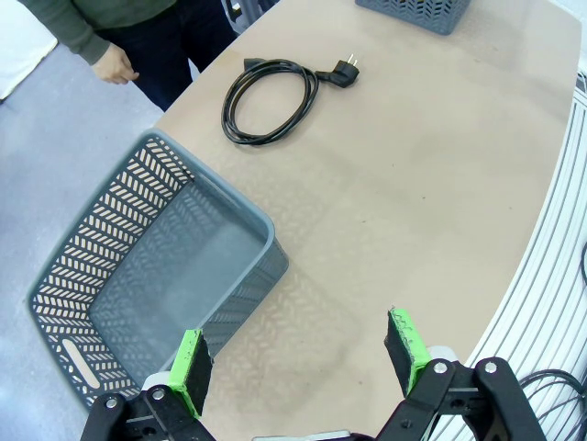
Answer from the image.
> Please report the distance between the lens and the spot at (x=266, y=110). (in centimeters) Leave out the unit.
49.5
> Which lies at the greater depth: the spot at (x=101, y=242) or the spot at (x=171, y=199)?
spot at (x=171, y=199)
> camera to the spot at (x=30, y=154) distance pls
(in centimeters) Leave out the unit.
167.5
